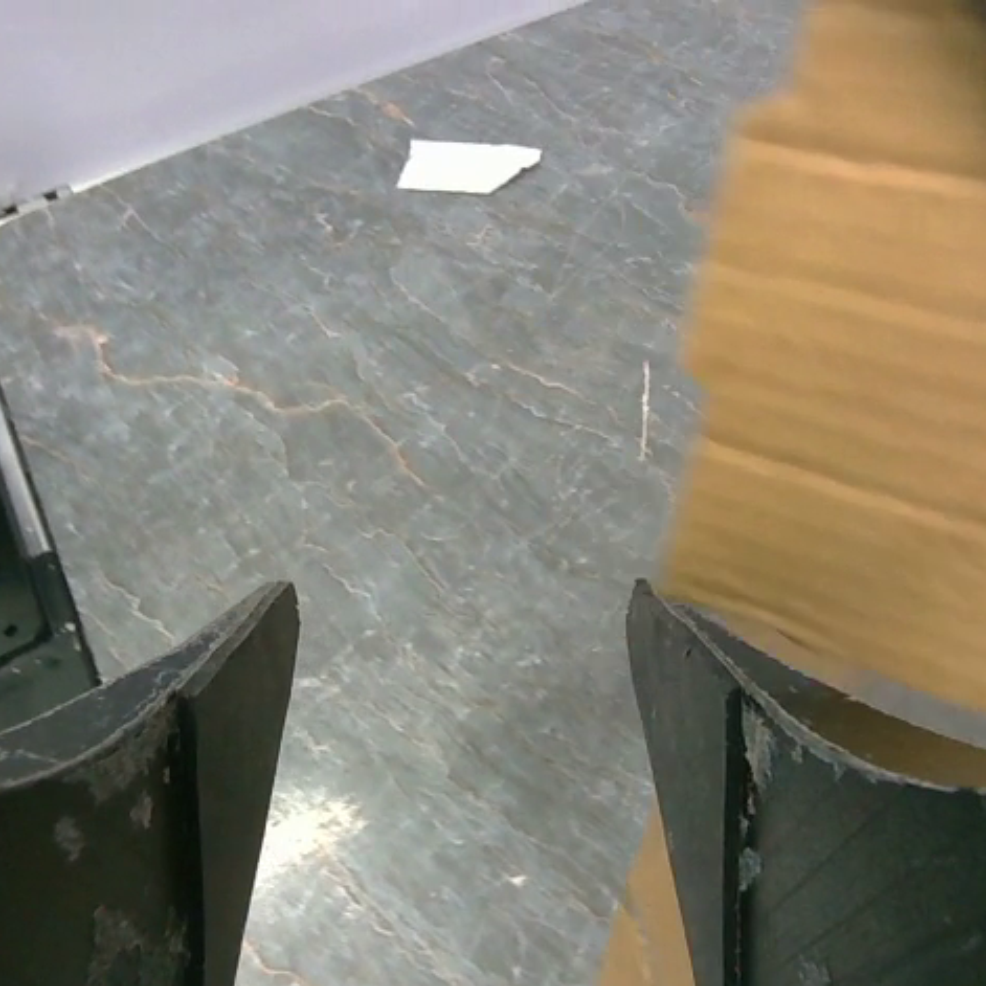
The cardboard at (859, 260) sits 7.6cm from the camera.
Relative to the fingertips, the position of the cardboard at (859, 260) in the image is higher.
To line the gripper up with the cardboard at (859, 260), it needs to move 3.9cm to the right.
